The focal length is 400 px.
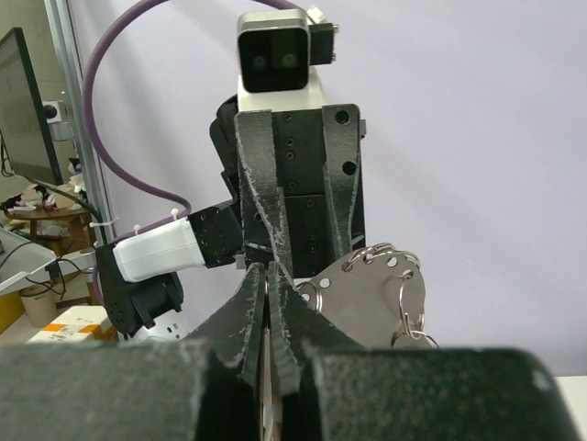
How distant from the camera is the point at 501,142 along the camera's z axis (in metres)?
0.719

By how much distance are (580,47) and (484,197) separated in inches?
10.95

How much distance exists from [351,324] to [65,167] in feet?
2.381

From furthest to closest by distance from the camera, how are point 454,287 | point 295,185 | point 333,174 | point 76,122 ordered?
point 454,287, point 76,122, point 295,185, point 333,174

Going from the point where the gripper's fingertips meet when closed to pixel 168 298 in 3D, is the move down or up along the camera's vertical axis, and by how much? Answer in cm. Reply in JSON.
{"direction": "down", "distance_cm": 8.6}

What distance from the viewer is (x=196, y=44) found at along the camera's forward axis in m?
0.659

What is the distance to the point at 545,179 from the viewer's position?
2.434 feet

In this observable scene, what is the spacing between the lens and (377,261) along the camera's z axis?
16.3 cm

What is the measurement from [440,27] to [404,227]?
34.7 cm

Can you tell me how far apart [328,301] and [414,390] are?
12.9 cm

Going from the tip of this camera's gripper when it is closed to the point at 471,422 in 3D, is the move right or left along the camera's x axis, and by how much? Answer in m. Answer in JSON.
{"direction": "right", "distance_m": 0.023}

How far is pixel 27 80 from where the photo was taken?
1.669 feet

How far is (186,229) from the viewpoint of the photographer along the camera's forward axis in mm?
404

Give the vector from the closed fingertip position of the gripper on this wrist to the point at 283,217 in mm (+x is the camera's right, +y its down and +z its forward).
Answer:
(5, -21, 52)

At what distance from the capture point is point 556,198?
753mm

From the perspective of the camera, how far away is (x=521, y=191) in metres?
0.747

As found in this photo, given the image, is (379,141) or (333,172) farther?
(379,141)

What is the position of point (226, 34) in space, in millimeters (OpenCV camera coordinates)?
(-113, -309, 654)

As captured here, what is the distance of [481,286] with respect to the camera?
805 millimetres

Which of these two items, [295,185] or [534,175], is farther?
[534,175]

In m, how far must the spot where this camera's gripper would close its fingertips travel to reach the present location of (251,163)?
0.089

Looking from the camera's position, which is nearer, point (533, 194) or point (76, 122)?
point (76, 122)

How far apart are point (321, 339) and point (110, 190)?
746 millimetres

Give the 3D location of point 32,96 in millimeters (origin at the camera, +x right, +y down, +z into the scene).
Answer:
(-352, -168, 511)

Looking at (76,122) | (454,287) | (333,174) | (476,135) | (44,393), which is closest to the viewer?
(44,393)

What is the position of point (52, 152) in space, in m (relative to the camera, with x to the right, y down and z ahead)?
(-0.334, -0.094, 0.528)

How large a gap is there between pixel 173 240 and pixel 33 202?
2.689 m
